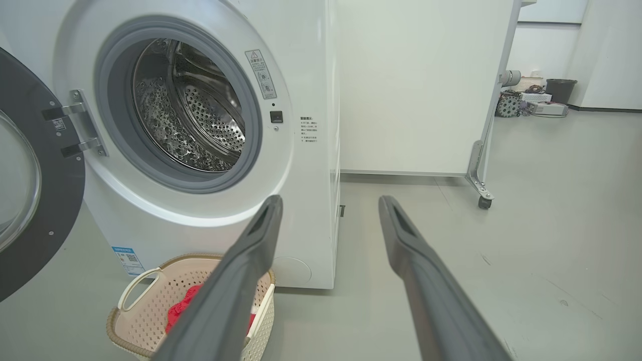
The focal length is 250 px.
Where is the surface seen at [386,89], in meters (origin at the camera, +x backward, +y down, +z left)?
(-0.884, -0.322, -0.244)

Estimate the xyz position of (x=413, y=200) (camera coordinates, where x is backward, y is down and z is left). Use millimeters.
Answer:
(-953, 82, -363)

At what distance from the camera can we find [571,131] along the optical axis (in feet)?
5.48

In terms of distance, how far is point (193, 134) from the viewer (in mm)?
773

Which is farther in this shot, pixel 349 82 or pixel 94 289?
pixel 349 82

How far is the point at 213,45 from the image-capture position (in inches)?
14.20

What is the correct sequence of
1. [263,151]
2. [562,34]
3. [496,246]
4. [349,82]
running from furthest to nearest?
[562,34], [349,82], [496,246], [263,151]

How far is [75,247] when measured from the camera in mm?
776

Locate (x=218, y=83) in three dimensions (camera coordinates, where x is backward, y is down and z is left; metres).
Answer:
(-0.713, -0.278, 0.292)

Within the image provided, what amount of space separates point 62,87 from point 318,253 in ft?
1.82

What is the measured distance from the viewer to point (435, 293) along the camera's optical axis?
0.206ft

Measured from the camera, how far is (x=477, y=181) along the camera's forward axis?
970 millimetres

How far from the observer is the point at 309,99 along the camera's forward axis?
37.3 centimetres

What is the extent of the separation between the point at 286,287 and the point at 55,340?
51.6 centimetres

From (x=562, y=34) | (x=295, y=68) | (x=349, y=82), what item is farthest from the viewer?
(x=562, y=34)

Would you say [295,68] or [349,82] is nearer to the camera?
[295,68]

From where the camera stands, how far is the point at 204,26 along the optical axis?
0.35 meters

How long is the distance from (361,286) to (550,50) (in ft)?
10.47

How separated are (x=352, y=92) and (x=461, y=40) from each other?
0.38 m

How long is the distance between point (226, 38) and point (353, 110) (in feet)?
2.09

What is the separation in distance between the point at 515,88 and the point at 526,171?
5.884 ft

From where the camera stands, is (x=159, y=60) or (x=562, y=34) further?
(x=562, y=34)

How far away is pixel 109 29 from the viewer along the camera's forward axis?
0.36 metres
